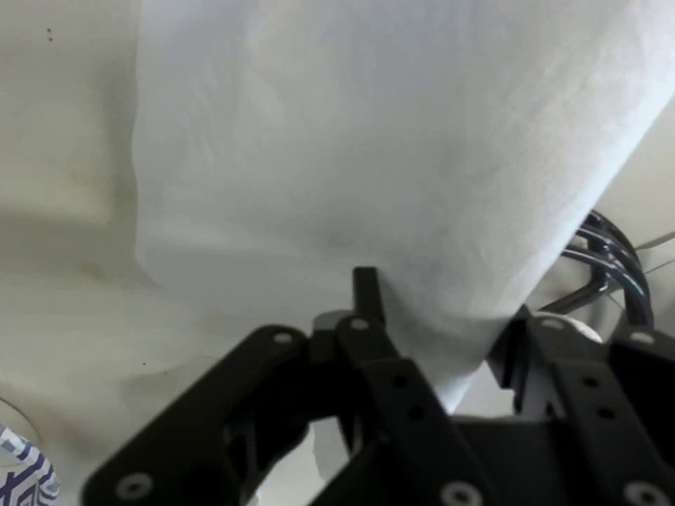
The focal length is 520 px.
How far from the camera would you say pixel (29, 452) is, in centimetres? 31.5
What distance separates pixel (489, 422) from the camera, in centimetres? 9.7
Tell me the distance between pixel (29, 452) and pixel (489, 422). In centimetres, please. 32.1
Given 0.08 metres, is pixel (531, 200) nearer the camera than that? No.
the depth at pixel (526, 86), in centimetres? 12.5
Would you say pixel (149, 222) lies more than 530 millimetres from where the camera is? No.
